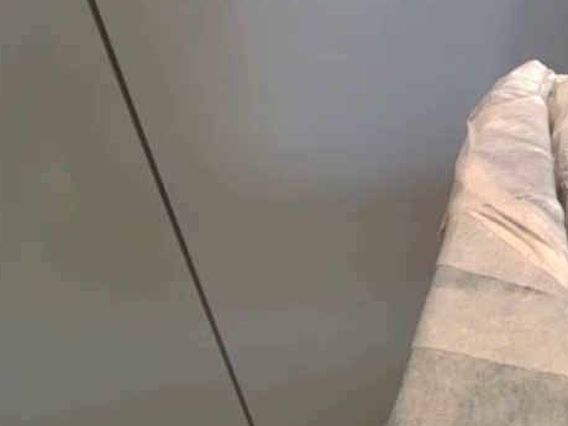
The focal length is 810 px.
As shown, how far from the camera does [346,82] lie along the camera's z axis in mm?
568

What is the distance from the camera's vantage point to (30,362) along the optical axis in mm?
757

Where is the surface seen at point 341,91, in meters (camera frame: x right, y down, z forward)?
(0.042, -0.087, 0.573)

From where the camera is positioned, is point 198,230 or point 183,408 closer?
point 198,230

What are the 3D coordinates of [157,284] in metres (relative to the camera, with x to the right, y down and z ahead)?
(-0.097, 0.056, 0.702)

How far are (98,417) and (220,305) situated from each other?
7.34 inches

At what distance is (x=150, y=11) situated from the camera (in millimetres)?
521

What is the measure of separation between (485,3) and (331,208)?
0.213 metres

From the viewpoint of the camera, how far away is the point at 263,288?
2.348ft

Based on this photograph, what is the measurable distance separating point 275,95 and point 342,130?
0.058m

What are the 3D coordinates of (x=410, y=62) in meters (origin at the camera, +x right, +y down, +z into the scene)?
(0.089, -0.107, 0.558)

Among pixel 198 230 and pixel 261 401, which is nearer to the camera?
pixel 198 230

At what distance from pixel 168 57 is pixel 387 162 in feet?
0.600

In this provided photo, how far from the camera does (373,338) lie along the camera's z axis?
779 millimetres

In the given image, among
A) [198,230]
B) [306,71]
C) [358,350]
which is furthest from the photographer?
[358,350]

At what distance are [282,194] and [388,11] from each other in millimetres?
178

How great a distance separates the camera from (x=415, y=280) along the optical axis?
72.6 cm

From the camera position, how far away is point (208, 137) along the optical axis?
0.596 meters

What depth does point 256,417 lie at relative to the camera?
856 mm

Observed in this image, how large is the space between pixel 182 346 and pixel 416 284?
214 mm

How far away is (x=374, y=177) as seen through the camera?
0.634 metres

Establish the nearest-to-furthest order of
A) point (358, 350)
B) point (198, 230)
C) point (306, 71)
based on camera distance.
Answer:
point (306, 71) < point (198, 230) < point (358, 350)

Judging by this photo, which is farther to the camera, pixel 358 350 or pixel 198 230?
pixel 358 350
